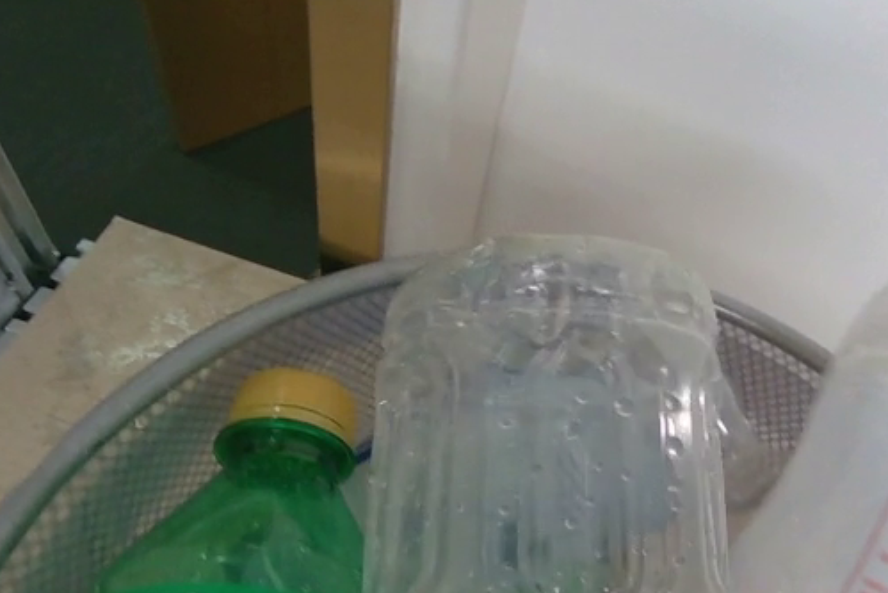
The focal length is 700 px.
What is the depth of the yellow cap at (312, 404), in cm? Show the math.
Real size ≈ 2.7 cm
Edges: (239, 391), (354, 412)
Size in the image = √((354 − 239)² + (412 − 391)²) = 117 px
Distance from the camera = focal length × real size / size in the image = 700 × 2.7 / 117 = 16.2 cm
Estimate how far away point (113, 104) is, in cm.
147.9
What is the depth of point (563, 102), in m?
0.382
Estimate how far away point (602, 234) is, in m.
0.450
